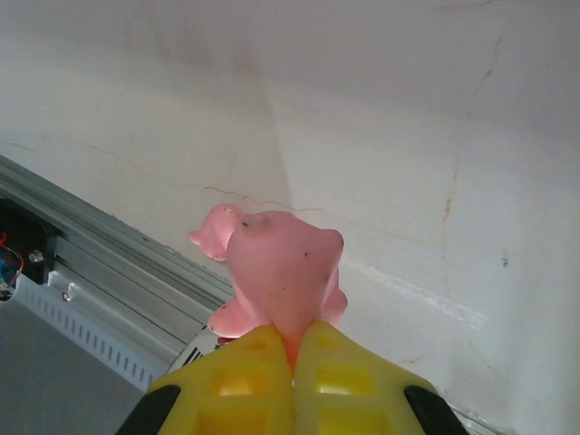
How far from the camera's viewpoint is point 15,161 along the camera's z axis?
0.365 metres

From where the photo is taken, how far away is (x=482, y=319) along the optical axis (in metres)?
0.217

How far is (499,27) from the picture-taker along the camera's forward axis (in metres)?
0.184

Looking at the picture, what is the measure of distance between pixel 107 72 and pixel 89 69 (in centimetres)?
2.1

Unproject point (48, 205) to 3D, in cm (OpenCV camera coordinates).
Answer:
(-24.3, -1.3, 35.8)

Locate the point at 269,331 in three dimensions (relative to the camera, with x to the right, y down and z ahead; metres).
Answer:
(-0.005, 0.027, 0.086)

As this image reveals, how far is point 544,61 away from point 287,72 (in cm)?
14.1

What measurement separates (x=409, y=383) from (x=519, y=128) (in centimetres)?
17.8

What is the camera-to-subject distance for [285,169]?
0.812 feet

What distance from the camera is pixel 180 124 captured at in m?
0.274

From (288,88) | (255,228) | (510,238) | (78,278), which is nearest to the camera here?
(255,228)

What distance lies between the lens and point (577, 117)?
0.179m

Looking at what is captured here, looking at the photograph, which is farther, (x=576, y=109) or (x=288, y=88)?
(x=288, y=88)

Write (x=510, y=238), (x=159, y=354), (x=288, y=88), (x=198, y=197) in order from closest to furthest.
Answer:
(x=510, y=238)
(x=288, y=88)
(x=198, y=197)
(x=159, y=354)

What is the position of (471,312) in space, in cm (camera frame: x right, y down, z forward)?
(11.0, 5.8, 21.8)

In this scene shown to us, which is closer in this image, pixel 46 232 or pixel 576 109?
pixel 576 109

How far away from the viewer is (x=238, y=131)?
256 millimetres

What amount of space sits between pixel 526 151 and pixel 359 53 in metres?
0.108

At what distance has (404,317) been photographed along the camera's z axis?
0.773 ft

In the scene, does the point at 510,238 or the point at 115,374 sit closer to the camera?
the point at 510,238

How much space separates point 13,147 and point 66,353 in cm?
23.1

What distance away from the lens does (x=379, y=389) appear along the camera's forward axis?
0.064 metres

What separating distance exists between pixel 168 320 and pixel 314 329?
272 millimetres
